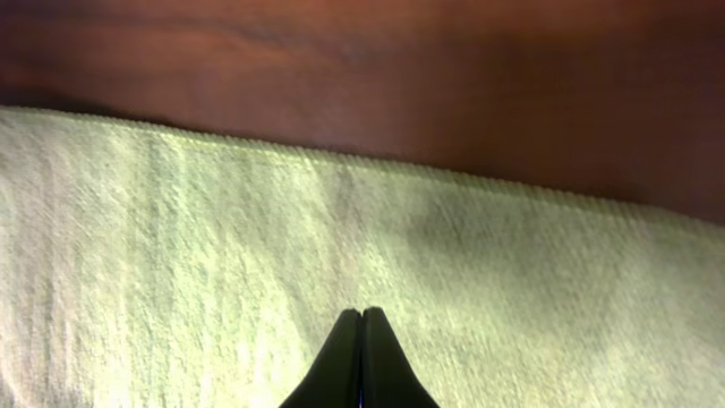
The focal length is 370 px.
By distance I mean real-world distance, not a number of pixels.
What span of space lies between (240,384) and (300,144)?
9.9cm

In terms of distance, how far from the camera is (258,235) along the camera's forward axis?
0.133 metres

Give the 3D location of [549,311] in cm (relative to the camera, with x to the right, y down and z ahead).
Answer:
(6.1, 3.5, 11.7)

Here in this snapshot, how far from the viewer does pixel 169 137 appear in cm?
13.4

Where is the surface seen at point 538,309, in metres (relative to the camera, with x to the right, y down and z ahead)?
(0.058, 0.035, 0.118)

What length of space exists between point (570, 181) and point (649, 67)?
0.037m

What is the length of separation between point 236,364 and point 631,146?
0.156 meters

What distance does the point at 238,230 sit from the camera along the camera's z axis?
13.5 cm

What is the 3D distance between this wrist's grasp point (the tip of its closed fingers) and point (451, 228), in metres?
0.047

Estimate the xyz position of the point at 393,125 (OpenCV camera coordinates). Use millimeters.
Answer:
(11, -25, 117)

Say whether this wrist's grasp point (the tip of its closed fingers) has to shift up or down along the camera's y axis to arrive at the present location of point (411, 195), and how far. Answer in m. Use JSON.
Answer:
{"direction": "up", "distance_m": 0.037}

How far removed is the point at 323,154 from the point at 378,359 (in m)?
0.074

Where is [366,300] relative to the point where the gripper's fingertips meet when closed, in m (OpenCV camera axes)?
(0.003, 0.000, 0.034)

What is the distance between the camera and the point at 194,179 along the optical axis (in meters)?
0.135

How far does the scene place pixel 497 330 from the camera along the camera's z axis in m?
0.122

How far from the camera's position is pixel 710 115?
0.327 feet

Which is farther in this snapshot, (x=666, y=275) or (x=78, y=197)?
(x=78, y=197)

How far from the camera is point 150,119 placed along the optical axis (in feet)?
0.440

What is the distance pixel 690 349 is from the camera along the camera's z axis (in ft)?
0.364

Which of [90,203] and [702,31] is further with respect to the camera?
[90,203]

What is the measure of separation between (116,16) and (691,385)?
0.226 m

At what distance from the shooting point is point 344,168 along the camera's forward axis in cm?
12.3

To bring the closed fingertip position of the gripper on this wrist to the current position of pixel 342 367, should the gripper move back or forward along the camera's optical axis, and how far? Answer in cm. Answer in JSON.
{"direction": "back", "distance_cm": 3.2}

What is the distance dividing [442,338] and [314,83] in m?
0.096

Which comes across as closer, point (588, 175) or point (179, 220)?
point (588, 175)
